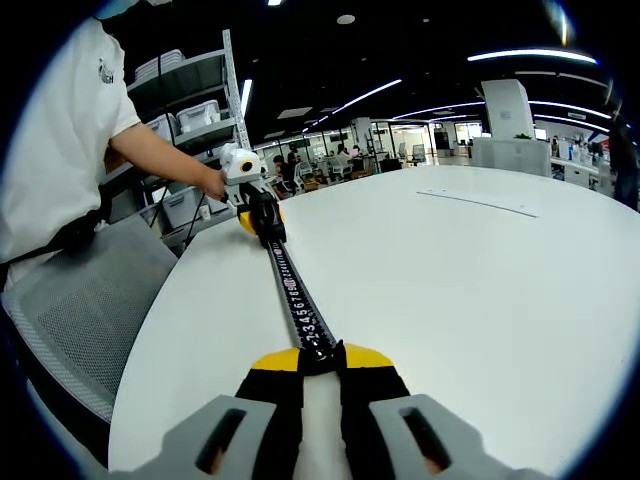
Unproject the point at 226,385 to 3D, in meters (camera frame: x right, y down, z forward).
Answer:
(-0.066, 0.094, 0.111)

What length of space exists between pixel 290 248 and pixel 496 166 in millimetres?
999

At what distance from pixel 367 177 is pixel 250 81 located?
3.123 metres

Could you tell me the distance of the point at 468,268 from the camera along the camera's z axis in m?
0.167

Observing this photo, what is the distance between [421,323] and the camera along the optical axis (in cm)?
13.0

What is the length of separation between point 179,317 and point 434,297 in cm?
26.3

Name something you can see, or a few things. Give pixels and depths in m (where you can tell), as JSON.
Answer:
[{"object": "blade", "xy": [299, 305], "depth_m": 0.157}, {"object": "grey mesh chair", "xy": [70, 320]}]

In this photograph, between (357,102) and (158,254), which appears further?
(357,102)

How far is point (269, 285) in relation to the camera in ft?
0.743

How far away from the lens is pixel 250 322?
17.3cm

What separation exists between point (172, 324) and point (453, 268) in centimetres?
30.4

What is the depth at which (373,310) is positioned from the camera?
0.156m

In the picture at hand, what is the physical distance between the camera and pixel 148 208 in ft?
3.536

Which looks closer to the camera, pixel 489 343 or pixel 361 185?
pixel 489 343

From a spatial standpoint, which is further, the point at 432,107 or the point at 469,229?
the point at 432,107

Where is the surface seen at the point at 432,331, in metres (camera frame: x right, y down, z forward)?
(0.073, 0.056, 0.121)

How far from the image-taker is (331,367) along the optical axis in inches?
4.19

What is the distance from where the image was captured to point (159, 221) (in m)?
1.151
